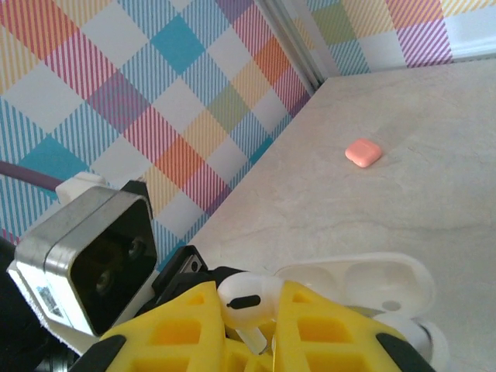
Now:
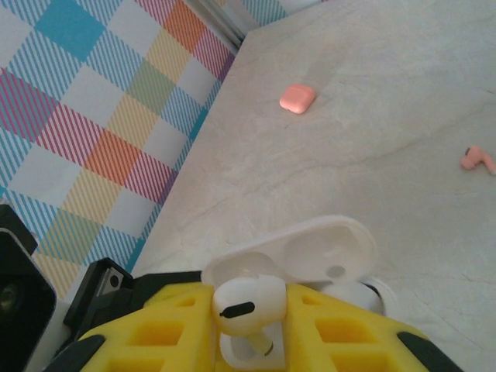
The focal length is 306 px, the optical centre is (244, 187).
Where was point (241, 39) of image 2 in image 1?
[320, 82]
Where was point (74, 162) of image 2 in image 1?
[147, 158]
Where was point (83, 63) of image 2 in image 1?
[178, 76]
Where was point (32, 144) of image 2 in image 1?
[119, 135]
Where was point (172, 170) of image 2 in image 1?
[226, 185]
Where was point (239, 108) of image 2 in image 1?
[303, 146]
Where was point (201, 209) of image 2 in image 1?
[246, 230]
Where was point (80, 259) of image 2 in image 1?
hidden
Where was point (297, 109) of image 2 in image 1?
[361, 163]
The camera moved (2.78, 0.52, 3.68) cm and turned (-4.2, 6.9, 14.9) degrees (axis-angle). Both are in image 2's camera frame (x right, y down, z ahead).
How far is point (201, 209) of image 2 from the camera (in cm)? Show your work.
Match in image 1: (246, 230)
Lens distortion: small
With the camera's turn undone = (246, 230) rotated by (4.2, -6.9, -14.9) degrees = (218, 210)
Parallax in x = 218 - 201 = 17 px
Pixels from centre = 218 - 244 = -26 px
Depth = (focal length * move right - pixels from centre * move ahead) / parallax = (306 * 2.78 - (-26) * 3.68) / 17 = (850.68 - (-95.68)) / 17 = 946.36 / 17 = 55.7 cm
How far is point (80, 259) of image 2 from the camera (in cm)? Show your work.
Match in image 1: hidden, so can't triangulate
Estimated depth: about 59.3 cm
